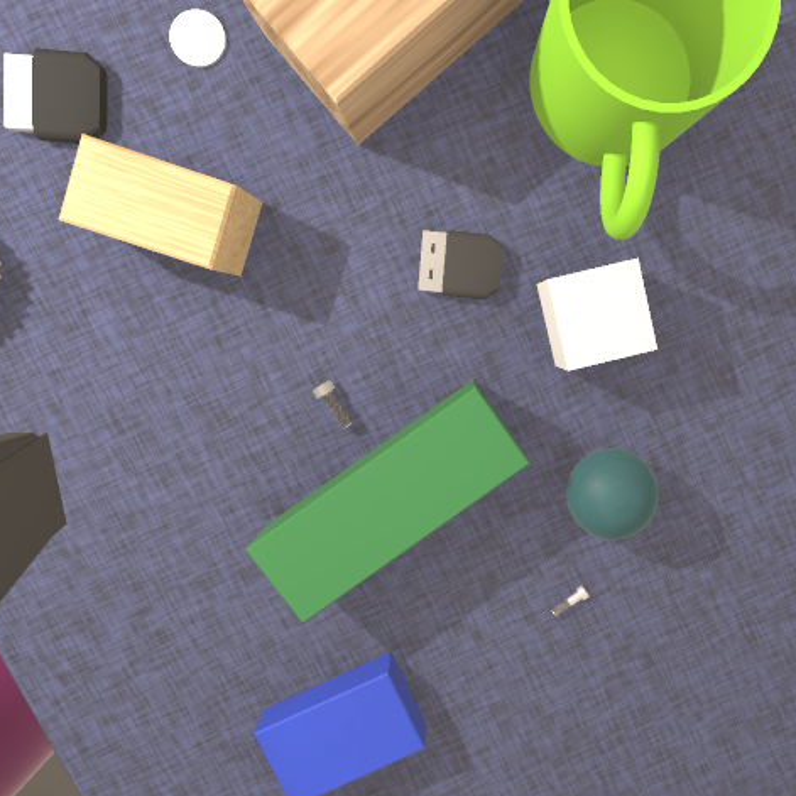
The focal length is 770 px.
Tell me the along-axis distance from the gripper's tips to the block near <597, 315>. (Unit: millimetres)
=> approx. 204 mm
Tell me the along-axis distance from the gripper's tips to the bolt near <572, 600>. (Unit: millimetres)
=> approx. 207 mm
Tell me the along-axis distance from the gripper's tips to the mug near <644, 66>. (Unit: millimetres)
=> approx. 263 mm
